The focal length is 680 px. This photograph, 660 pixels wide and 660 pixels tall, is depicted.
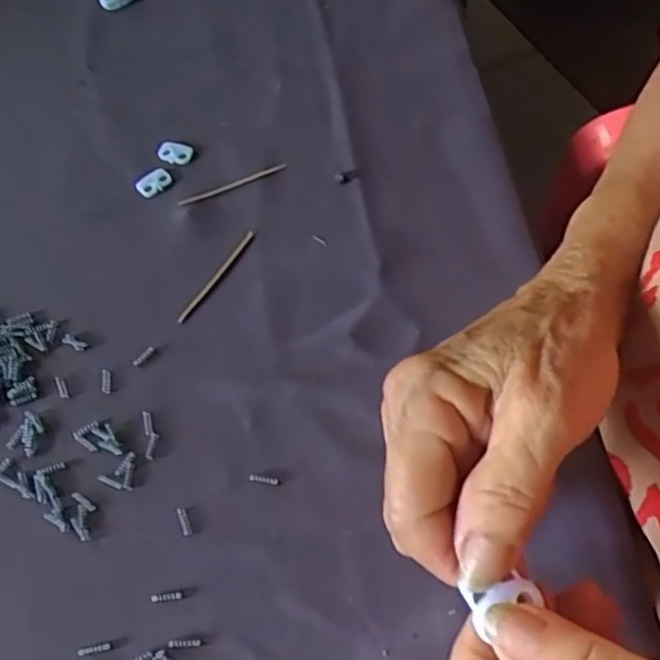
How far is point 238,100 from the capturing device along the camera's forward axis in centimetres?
39.1

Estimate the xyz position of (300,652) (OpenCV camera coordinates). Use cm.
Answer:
(-1.1, 12.2, 25.6)

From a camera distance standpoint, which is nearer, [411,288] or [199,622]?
[199,622]

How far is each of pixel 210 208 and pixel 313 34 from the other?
140 millimetres

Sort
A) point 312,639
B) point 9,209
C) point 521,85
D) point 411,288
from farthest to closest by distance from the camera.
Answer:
point 521,85 > point 9,209 > point 411,288 > point 312,639

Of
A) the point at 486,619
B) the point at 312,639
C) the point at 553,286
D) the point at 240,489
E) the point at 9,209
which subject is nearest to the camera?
the point at 486,619

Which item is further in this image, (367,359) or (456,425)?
(367,359)

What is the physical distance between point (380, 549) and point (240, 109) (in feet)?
0.836

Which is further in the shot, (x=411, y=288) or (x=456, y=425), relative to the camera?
(x=411, y=288)

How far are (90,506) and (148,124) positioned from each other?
218mm

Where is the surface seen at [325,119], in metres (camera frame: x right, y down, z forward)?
(-0.003, -0.120, 0.385)

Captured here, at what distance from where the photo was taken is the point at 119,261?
0.342 metres

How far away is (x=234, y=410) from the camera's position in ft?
0.988

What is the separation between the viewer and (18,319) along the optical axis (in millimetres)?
327

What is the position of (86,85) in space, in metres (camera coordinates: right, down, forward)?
(-0.145, -0.146, 0.404)

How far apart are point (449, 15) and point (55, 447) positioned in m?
0.313

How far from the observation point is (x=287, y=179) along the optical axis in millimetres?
367

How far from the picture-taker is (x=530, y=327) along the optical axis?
0.218 metres

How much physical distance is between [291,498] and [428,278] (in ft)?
0.413

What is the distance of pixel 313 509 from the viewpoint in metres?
0.281

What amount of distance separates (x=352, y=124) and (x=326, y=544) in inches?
9.16

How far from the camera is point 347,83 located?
396 mm

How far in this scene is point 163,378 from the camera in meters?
0.310
